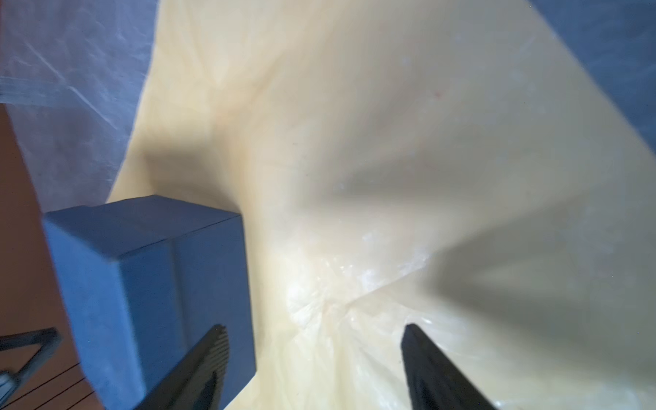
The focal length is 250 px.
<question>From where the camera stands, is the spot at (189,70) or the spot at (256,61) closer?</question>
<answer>spot at (256,61)</answer>
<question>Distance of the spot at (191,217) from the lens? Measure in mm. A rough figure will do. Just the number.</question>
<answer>156</answer>
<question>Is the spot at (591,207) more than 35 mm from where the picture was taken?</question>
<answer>yes</answer>
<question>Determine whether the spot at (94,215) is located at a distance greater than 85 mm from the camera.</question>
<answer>yes</answer>
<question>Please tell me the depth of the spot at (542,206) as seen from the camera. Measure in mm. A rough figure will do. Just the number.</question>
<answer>88</answer>
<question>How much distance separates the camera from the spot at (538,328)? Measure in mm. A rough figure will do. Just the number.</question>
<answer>97</answer>
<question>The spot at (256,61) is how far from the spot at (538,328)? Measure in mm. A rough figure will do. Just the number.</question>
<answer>170</answer>
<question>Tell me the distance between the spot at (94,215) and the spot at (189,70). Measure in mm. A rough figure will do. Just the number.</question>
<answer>112</answer>
